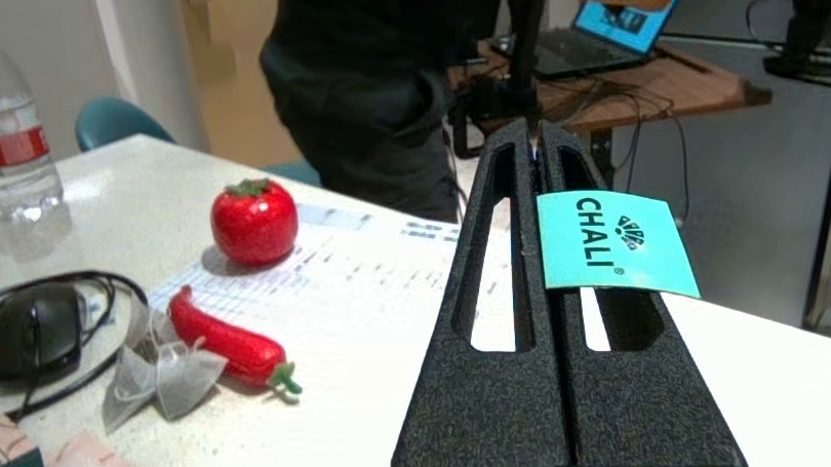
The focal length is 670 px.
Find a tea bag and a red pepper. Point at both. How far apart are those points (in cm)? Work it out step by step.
Tea bag: pixel (167, 371), depth ≈ 44.7 cm
Red pepper: pixel (258, 365), depth ≈ 44.7 cm
Offset in the image plane ≈ 6.1 cm
Depth offset = 44.7 - 44.7 = 0.0 cm
Straight-line distance = √(offset in the image plane² + depth offset²) = √(6.1² + 0.0²) = 6.1 cm
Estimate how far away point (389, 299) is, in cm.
54.9
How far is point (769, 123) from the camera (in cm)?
162.8
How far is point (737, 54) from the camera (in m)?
1.538
